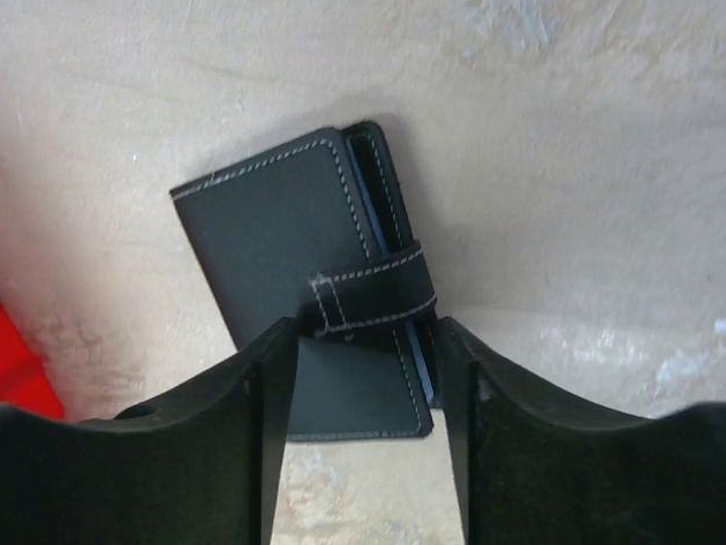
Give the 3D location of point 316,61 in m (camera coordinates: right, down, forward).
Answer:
(-0.015, -0.068, 0.145)

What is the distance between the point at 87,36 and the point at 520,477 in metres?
0.193

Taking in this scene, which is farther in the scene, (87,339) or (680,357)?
(87,339)

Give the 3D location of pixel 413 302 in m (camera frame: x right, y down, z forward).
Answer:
(0.016, 0.009, 0.143)

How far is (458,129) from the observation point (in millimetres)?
142

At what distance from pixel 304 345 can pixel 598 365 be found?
103mm

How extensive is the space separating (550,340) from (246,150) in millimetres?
126

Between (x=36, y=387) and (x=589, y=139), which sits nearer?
(x=589, y=139)

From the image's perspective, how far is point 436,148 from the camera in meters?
0.145

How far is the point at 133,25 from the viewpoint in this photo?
15.6 centimetres

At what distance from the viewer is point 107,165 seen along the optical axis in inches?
6.99

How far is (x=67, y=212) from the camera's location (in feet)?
0.623

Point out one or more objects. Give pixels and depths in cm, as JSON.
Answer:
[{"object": "wallet", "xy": [282, 237], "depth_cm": 15.0}, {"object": "strap", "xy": [373, 295], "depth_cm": 14.4}]

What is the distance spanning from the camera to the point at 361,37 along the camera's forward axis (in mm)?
140

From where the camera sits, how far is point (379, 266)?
14.1 cm

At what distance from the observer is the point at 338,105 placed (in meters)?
0.148

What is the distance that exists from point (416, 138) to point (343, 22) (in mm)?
42

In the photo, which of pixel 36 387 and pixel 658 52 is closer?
pixel 658 52
